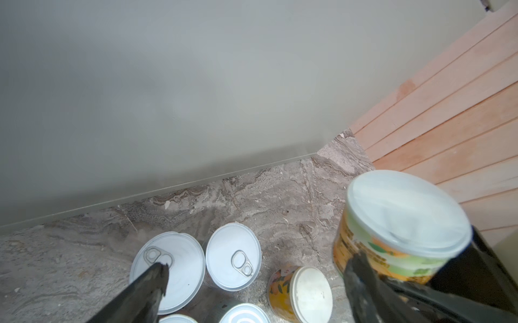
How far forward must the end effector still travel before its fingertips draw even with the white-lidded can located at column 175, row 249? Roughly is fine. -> around 9 cm
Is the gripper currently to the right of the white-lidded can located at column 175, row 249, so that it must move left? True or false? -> true
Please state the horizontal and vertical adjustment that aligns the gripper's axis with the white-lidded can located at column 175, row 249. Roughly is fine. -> left 9 cm, down 9 cm
